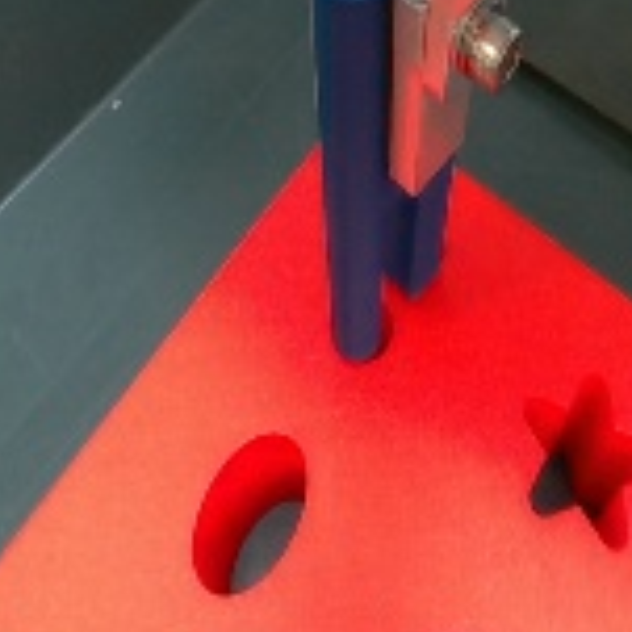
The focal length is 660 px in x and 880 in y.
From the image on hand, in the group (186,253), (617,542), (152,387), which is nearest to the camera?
(617,542)

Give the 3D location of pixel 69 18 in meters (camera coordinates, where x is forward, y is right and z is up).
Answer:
(0.287, -0.109, 0.099)

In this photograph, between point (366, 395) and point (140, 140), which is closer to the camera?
point (366, 395)

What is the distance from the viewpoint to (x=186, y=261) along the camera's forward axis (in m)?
0.276

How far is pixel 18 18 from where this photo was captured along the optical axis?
27.2cm

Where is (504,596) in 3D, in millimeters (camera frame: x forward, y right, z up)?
(171, 49, -55)

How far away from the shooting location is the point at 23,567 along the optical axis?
18.7 centimetres

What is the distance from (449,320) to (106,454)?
107mm

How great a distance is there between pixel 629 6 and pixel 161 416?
0.222 m

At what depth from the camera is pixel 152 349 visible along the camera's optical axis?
0.263 m

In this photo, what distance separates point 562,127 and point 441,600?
0.181m

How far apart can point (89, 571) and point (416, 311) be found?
108 millimetres

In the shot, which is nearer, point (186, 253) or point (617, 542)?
point (617, 542)

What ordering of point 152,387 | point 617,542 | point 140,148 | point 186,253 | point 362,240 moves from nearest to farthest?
1. point 362,240
2. point 617,542
3. point 152,387
4. point 186,253
5. point 140,148

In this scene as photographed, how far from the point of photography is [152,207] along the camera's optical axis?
0.288 metres

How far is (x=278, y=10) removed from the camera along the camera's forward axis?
1.069 feet

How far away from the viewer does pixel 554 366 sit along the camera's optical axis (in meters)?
0.192

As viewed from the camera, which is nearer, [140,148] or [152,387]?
[152,387]

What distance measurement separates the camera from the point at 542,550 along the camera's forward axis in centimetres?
17.4

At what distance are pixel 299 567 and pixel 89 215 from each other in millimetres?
168

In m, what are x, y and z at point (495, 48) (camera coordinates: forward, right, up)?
(0.105, 0.030, 0.034)

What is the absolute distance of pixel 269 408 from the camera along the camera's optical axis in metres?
0.196

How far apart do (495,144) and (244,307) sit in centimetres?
13.8
